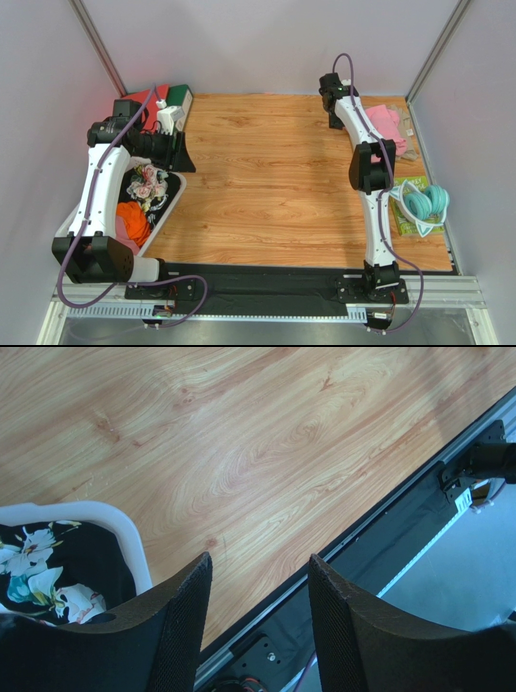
Side of the white basket at (122, 527) with respect to the end effector: left or right?
Left.
How far must the end effector move forward until its tips are level with the white basket at (122, 527)? No need to be exact. Don't use digits.
Seven centimetres.
Quick one: fingertip distance to the black floral cloth at (29, 570)? No need to be exact. Don't use digits.
Fourteen centimetres.
